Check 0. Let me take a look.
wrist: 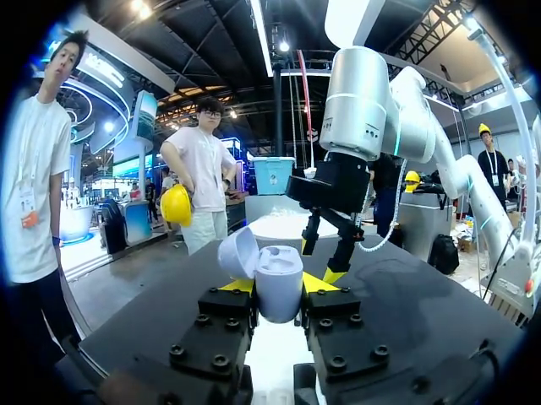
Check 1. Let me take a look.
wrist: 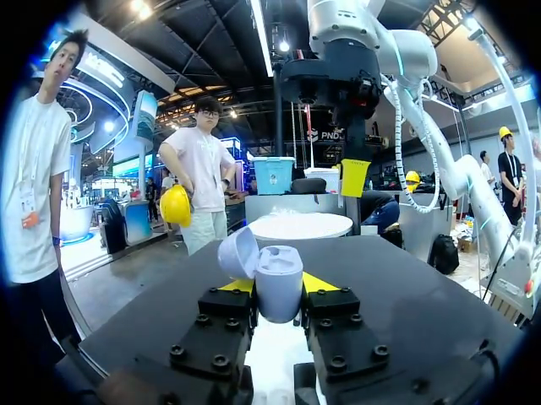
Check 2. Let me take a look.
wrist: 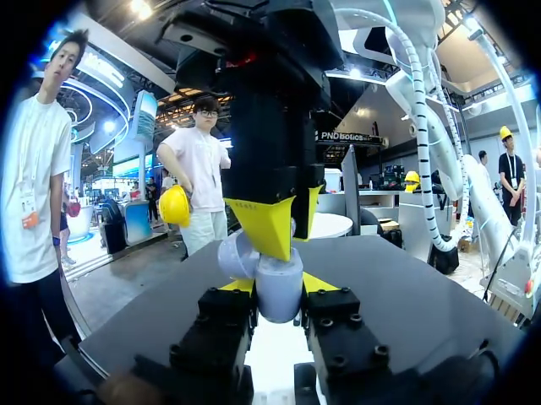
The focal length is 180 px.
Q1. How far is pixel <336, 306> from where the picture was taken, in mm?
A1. It's about 70 millimetres away.

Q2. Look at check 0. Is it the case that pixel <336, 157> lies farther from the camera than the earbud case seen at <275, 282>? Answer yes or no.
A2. Yes.

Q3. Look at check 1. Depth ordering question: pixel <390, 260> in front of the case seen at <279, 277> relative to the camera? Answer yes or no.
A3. No.

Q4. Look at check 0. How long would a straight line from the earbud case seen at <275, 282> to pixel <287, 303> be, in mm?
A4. roughly 15 millimetres

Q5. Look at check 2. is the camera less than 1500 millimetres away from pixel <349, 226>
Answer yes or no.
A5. Yes.

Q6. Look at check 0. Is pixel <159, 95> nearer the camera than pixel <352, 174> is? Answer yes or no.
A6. No.

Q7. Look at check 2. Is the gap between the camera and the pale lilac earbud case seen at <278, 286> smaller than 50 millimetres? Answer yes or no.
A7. No.

